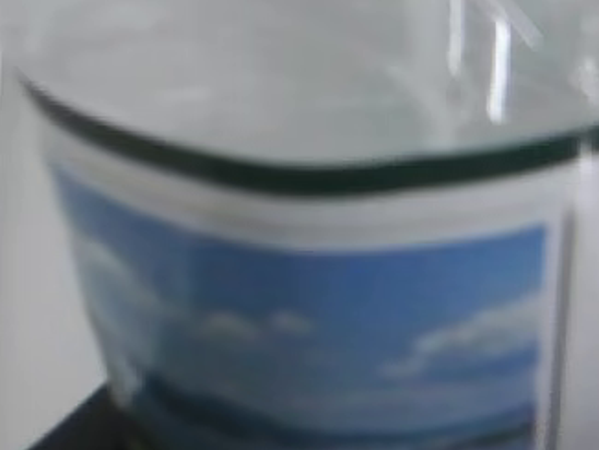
[request] Given 75 cm, is the spot at pixel (70, 296) nearer the camera than that? Answer yes or no.
[reply] Yes
[request] Find the depth of the spot at pixel (2, 414). Report lengths in centimeters. Roughly is fine. Reply in plain English.
[reply] The spot at pixel (2, 414) is at a depth of 46 cm.
[request] If I'm looking through this camera, how far away is the spot at pixel (52, 360)? Report lengths in centimeters. Roughly is fine. Reply in plain English.
[reply] The photo places the spot at pixel (52, 360) at a depth of 46 cm.
